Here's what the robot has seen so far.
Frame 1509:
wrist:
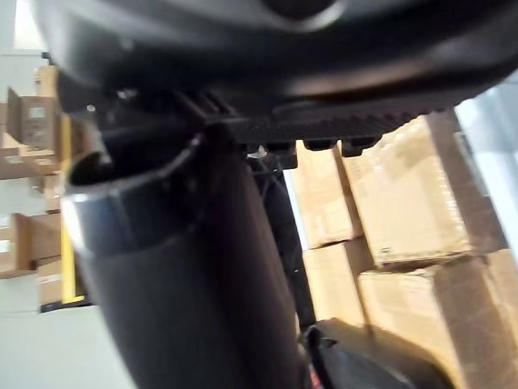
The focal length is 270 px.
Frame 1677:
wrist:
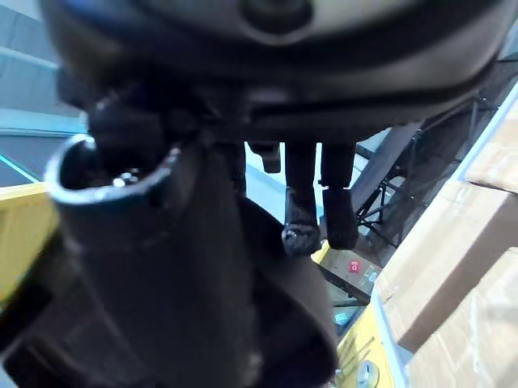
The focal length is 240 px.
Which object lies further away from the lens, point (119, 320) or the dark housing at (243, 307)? The dark housing at (243, 307)
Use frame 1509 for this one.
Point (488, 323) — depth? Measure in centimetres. 20.1 cm
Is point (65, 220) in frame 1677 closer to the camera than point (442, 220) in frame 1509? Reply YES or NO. YES
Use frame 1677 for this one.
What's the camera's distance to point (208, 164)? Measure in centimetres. 6.3 cm
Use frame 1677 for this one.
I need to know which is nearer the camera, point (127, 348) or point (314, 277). Point (127, 348)
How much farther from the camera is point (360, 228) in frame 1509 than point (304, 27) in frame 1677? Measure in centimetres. 27.9 cm
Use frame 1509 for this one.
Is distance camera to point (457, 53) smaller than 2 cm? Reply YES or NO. NO
